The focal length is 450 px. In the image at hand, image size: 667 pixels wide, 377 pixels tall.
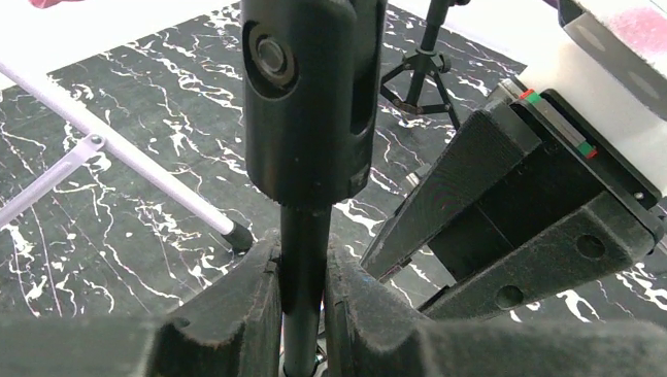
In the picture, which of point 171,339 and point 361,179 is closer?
point 171,339

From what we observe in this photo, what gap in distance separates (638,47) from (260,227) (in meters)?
0.336

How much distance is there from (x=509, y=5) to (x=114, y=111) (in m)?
0.567

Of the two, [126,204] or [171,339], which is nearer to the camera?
[171,339]

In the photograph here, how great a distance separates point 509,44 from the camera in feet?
2.212

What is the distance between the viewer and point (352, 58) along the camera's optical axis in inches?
2.92

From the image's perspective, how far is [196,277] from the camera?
0.363 meters

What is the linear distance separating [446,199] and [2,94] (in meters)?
0.553

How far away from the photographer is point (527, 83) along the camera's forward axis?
15.6 centimetres

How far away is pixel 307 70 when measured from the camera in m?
0.074

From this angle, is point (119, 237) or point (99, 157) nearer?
point (119, 237)

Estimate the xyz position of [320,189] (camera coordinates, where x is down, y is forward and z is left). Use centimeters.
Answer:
(0.0, 8.7, 0.3)

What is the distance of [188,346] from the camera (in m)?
0.040

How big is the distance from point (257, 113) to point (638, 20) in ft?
0.299

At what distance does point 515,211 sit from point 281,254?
9.7 centimetres

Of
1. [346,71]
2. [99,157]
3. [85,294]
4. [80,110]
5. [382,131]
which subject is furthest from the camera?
[382,131]

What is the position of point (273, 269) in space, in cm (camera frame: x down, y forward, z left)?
(1.9, 10.7, 1.5)

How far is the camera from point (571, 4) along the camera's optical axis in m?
0.118

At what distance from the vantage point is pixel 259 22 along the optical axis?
72 mm

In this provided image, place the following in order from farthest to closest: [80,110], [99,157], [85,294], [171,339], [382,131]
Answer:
[382,131]
[99,157]
[85,294]
[80,110]
[171,339]

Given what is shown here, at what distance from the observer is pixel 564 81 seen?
14.7 cm

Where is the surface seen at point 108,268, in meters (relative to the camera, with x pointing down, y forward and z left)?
(0.066, 0.359, 0.187)

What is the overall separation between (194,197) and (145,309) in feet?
0.315
